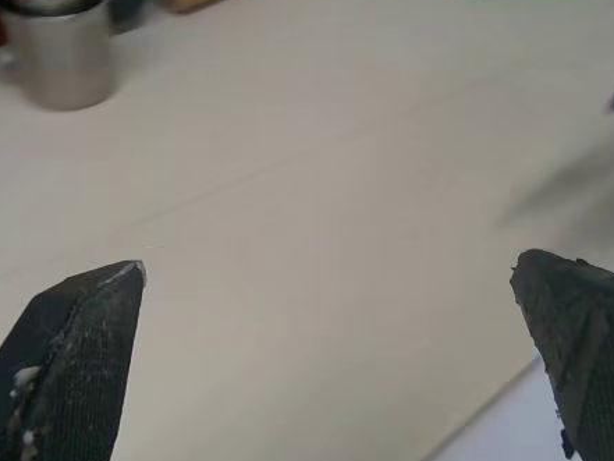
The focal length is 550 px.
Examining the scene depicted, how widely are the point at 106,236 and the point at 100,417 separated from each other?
24.7 cm

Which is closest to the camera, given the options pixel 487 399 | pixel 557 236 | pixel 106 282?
pixel 106 282

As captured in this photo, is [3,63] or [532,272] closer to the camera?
[532,272]

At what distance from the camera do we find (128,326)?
0.094 m

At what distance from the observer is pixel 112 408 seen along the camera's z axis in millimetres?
83

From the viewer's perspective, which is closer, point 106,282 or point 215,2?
point 106,282

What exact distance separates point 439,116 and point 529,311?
33.5 centimetres

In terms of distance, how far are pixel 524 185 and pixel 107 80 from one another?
0.994ft

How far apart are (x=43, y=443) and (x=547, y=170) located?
37.2 cm

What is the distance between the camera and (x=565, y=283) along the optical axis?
0.287 ft

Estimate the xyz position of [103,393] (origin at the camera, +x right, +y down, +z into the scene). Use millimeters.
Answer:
(-30, 24, 79)

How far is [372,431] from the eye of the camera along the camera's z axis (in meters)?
0.234

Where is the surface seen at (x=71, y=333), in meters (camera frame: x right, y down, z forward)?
(-0.030, 0.013, 0.070)

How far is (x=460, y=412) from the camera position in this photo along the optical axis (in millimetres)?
242

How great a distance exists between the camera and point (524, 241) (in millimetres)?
323

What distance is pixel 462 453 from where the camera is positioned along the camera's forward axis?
0.751 feet

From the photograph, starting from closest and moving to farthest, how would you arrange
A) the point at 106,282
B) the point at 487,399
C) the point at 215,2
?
the point at 106,282 → the point at 487,399 → the point at 215,2

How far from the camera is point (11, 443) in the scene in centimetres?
5.6

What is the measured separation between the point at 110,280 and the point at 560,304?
0.072 meters

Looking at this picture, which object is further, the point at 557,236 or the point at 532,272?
the point at 557,236

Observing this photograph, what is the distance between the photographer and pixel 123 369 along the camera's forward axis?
0.089 metres

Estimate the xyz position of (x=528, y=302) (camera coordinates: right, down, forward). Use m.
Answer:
(0.040, 0.013, 0.101)
